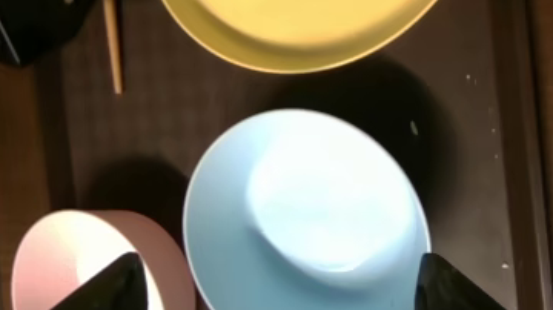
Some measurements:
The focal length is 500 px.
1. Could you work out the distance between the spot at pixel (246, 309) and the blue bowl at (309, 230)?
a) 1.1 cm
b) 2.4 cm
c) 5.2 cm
c
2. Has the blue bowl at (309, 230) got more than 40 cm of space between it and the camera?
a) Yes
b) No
b
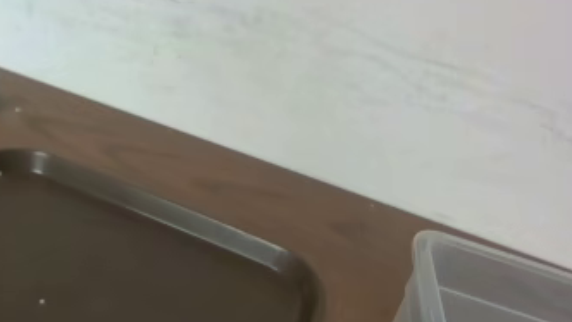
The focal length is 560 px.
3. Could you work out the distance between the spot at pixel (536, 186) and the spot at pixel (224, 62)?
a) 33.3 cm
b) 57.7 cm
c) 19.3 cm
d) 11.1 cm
a
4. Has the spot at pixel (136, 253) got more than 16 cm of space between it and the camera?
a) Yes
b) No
a
